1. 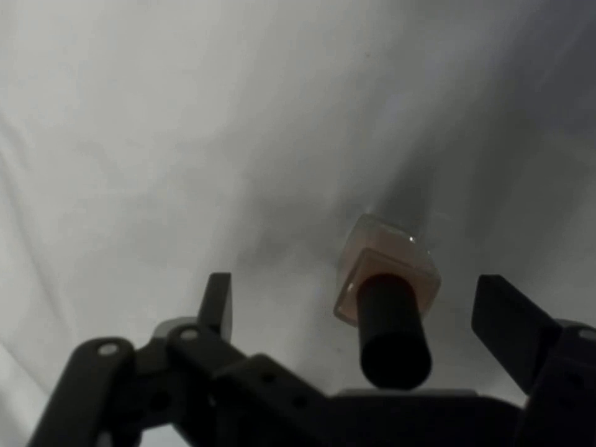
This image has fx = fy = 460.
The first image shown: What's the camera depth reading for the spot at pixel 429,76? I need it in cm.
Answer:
around 16.8 cm
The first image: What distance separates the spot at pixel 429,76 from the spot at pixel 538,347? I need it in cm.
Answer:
around 9.7 cm
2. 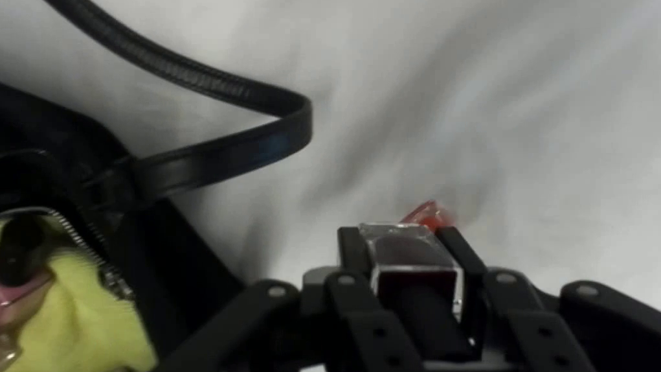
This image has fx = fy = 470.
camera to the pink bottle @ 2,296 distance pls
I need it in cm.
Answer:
around 21.6 cm
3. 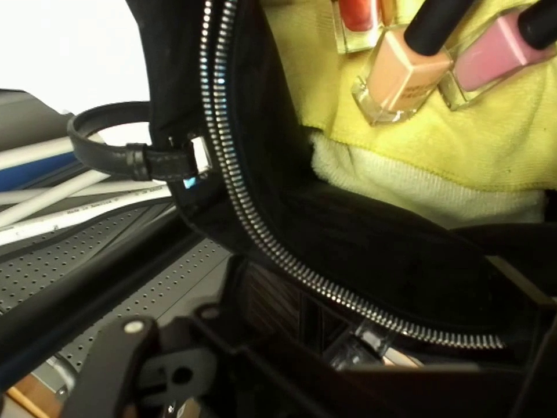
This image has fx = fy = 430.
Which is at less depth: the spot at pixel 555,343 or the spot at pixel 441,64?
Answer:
the spot at pixel 555,343
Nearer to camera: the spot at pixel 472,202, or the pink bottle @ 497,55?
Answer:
the pink bottle @ 497,55
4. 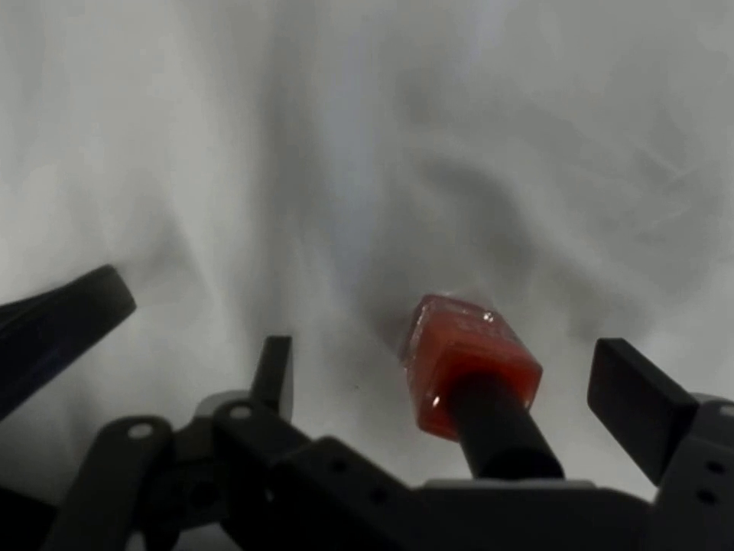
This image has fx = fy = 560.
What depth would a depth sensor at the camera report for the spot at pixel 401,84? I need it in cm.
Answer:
around 16.8 cm
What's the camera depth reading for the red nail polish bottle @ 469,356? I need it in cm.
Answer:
around 14.7 cm
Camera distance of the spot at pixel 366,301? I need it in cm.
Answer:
around 18.5 cm
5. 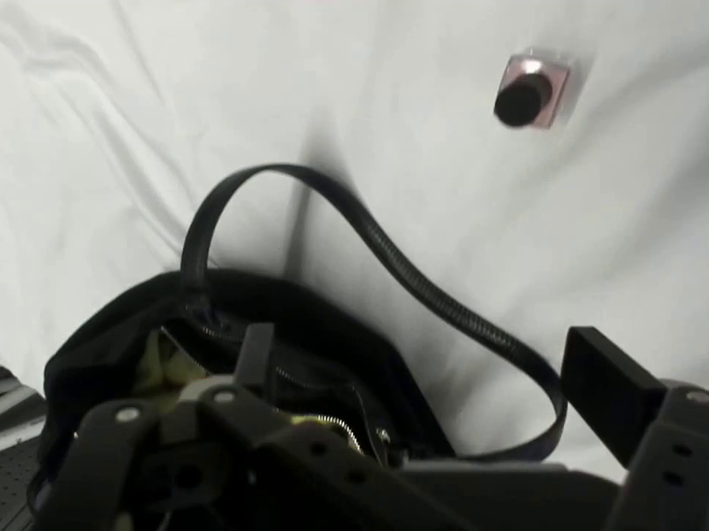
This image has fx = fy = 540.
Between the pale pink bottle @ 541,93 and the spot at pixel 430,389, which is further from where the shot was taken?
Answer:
the spot at pixel 430,389
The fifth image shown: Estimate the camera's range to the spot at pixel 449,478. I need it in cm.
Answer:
around 9.5 cm
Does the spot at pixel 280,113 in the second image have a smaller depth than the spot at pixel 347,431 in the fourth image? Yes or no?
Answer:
no
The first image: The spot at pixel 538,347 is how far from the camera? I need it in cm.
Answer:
around 12.9 cm
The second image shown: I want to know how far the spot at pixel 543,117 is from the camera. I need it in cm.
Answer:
around 25.9 cm
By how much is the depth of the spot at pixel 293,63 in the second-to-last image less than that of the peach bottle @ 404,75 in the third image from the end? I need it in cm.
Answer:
3.0 cm
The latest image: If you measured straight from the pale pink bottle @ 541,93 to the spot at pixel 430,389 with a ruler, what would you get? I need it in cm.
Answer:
around 22.7 cm
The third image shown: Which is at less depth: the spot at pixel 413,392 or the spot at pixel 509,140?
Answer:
the spot at pixel 413,392
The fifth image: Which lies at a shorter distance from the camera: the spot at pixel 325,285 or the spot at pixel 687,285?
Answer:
the spot at pixel 687,285
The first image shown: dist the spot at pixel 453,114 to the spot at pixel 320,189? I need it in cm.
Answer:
around 5.6 cm
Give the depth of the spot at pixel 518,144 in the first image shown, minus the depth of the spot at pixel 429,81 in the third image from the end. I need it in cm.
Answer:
-3.1 cm
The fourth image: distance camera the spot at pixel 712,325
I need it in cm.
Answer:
around 19.3 cm
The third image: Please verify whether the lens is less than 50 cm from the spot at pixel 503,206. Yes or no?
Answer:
yes
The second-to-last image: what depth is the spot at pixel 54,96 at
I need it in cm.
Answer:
around 16.5 cm
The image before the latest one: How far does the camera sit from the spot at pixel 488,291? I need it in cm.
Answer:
around 18.6 cm
